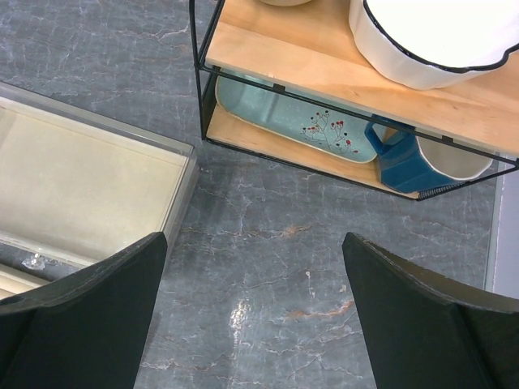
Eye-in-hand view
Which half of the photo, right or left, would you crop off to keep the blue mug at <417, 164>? left
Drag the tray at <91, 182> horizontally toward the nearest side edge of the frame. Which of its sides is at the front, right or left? left
